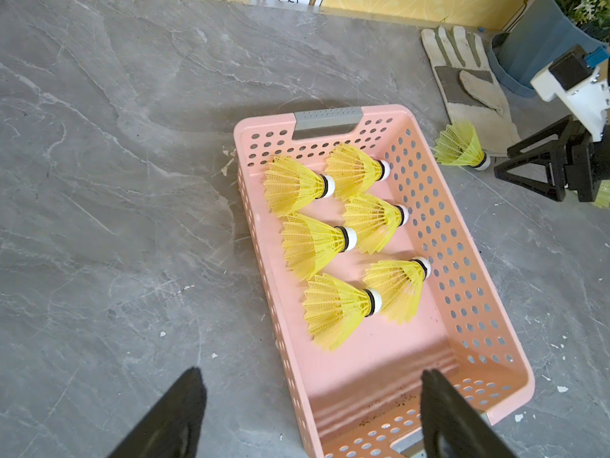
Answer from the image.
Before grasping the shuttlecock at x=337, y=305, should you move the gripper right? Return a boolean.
true
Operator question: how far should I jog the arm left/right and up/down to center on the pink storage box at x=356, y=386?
51mm to the right; 208mm down
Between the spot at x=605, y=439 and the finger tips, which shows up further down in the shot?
the spot at x=605, y=439
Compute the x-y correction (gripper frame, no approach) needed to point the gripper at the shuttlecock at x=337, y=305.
30mm to the right; 127mm down
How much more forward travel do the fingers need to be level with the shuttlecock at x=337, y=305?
about 168mm
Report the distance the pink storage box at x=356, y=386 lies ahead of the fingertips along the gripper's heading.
about 147mm
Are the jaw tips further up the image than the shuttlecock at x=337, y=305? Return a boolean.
false
